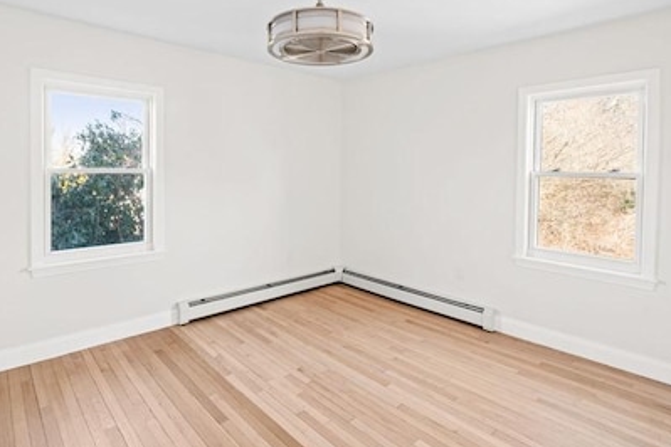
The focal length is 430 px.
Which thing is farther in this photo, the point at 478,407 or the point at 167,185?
the point at 167,185

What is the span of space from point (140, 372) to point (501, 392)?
2435 mm

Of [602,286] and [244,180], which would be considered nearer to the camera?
[602,286]

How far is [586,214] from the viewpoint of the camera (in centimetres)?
333

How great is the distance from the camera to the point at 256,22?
3.10m

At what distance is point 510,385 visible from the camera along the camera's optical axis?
294 centimetres

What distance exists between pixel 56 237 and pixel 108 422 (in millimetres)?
1550

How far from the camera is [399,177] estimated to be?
15.1ft

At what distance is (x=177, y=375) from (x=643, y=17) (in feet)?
13.2

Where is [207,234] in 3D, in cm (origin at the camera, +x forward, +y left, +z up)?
(416, 121, -8)

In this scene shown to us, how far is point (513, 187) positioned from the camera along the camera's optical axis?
3640 mm

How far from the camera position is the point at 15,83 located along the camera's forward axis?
298 centimetres

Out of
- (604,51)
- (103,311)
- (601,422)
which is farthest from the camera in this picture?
(103,311)

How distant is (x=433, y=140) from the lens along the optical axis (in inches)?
166

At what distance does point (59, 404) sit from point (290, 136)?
10.0 ft

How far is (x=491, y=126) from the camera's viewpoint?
12.3ft

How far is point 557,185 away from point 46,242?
3991 millimetres

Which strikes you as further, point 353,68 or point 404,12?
point 353,68

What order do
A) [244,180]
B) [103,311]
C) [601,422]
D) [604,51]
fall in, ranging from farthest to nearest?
[244,180], [103,311], [604,51], [601,422]

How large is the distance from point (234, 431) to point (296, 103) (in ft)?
10.9

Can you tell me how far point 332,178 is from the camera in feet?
17.1

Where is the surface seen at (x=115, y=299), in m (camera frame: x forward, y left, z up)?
(3.64, 1.80, -0.60)

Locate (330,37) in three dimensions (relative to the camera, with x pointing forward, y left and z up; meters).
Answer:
(2.25, 0.03, 1.01)
